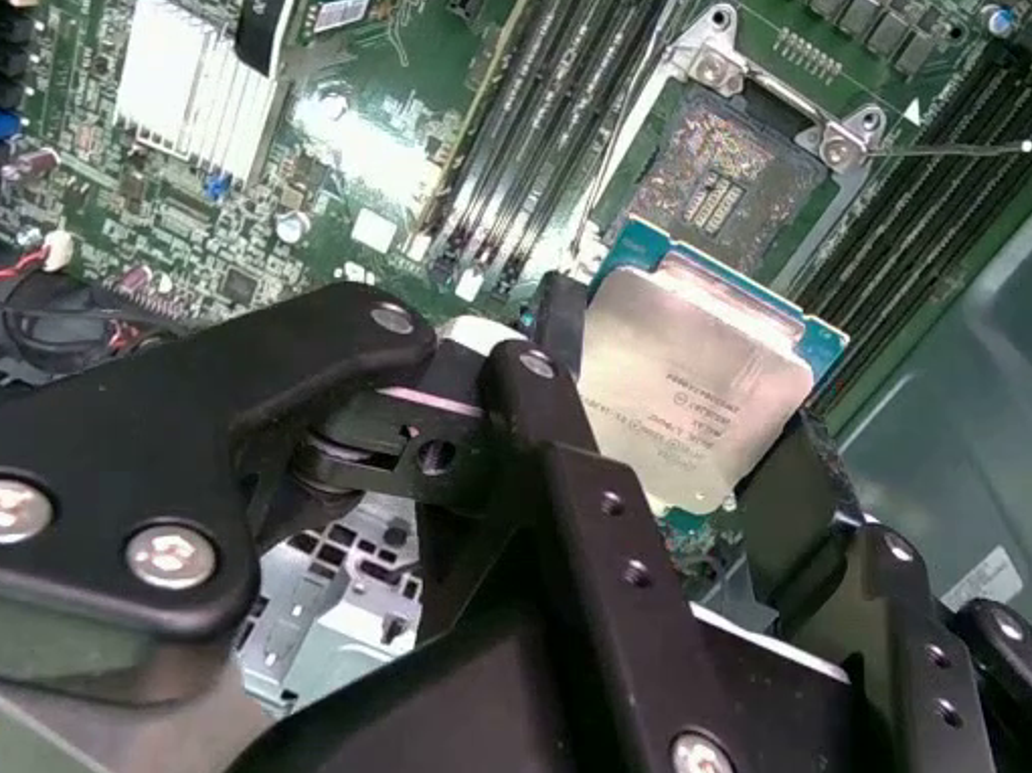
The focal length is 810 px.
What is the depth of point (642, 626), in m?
0.071
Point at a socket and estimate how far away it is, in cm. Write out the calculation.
Position in the image: (729, 168)
Endpoints: (659, 146), (794, 223)
Apparent size = √((794 − 659)² + (223 − 146)²) = 155 px
Physical size ≈ 5.1 cm
Distance from the camera = focal length × physical size / apparent size = 810 × 5.1 / 155 = 26.7 cm
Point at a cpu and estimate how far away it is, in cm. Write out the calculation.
Position in the image: (701, 381)
Endpoints: (583, 319), (779, 433)
Apparent size = √((779 − 583)² + (433 − 319)²) = 227 px
Physical size ≈ 4.2 cm
Distance from the camera = focal length × physical size / apparent size = 810 × 4.2 / 227 = 15.0 cm
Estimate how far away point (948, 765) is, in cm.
7.6
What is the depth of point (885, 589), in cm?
10.7
